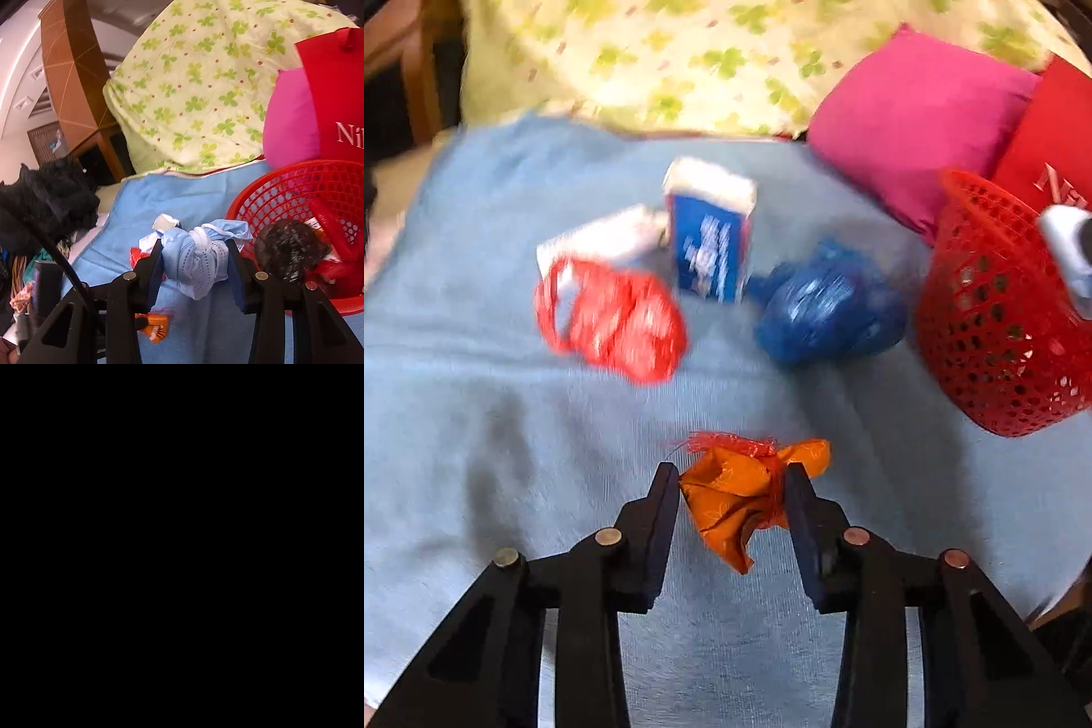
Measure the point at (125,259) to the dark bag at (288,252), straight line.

About 15.4 inches apart.

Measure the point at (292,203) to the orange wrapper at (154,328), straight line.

About 11.6 inches apart.

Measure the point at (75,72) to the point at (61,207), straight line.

About 35.8 inches apart.

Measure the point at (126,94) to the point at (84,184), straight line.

About 25.0 inches apart.

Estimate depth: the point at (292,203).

The depth is 9.5 inches.

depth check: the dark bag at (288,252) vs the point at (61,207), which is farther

Probably the point at (61,207).

